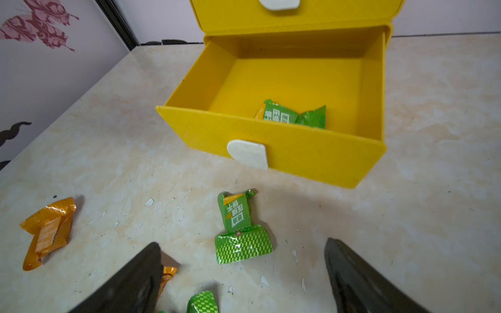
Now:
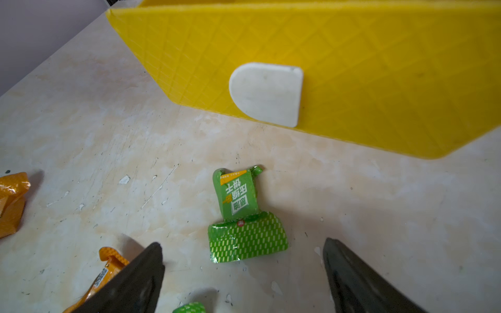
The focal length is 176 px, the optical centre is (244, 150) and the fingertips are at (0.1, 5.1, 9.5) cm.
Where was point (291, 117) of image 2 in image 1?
[264, 165]
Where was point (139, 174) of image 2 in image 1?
[161, 197]
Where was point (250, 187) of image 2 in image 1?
[245, 206]
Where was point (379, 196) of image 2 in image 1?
[339, 211]
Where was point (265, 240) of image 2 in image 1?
[256, 245]
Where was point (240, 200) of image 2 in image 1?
[238, 216]
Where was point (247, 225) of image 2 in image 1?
[243, 235]
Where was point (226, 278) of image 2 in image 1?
[228, 275]
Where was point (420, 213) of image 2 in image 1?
[368, 224]
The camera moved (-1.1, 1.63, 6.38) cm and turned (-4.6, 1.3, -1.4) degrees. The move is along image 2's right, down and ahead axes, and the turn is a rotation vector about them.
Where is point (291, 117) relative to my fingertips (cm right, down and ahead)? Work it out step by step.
Same point in image 1: (264, 165)
Lens distortion: small, but non-square pixels can throw off triangulation
Estimated depth ≈ 9.2 cm
Right of the camera = (x − centre x) × depth / focal length = (291 − 244) × 9.2 / 176 = 2.5 cm
Down from the camera = (y − centre y) × depth / focal length = (117 − 150) × 9.2 / 176 = -1.7 cm
Offset = (right, down, depth) − fingertips = (2.5, -1.7, 9.2) − (0.1, 5.1, 9.5) = (2.4, -6.8, -0.3) cm
Between the fingers? no
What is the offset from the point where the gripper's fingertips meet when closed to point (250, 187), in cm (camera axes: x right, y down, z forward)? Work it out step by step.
Same point in image 1: (245, 206)
Lens distortion: small
Corrected for the turn = (245, 206) rotated by (4.6, -1.3, 1.4) degrees = (240, 191)
Parallax in x = 240 − 250 = -10 px
Pixels from centre = 240 − 244 = -4 px
Depth = (focal length × move right − pixels from centre × move ahead) / parallax = (176 × (-1.1) − (-4) × 6.38) / (-10) = (-193.6 − (-25.52)) / (-10) = -168.08 / (-10) = 16.8 cm
Right of the camera ≈ 0.6 cm
Down from the camera ≈ 3.3 cm
Offset = (right, down, depth) − fingertips = (0.6, 3.3, 16.8) − (0.1, 5.1, 9.5) = (0.5, -1.8, 7.3) cm
Between the fingers? no
